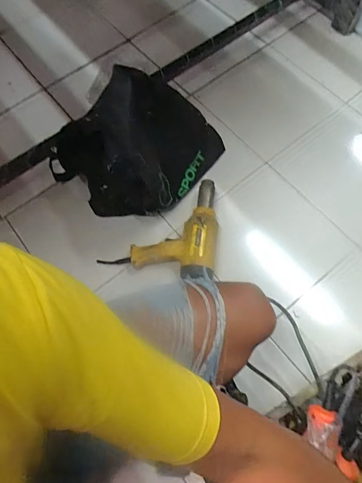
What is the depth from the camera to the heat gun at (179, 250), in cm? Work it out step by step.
Edges: (99, 263), (211, 180)
Physical size across the line of sight ≈ 32.4 cm
Size in pixels = sqrt((211 - 99)^2 + (263 - 180)^2) = 139 px
Focal length ≈ 350 px
Distance = focal length * physical size / size in pixels = 350 * 32.4 / 139 = 81.6 cm
